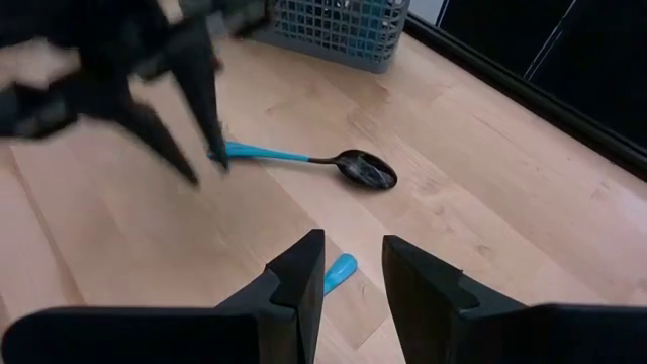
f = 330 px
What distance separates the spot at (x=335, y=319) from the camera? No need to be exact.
About 26 centimeters from the camera.

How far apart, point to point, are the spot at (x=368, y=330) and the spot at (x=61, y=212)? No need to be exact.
Around 30 centimeters.

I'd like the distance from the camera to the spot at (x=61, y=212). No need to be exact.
About 30 centimeters.

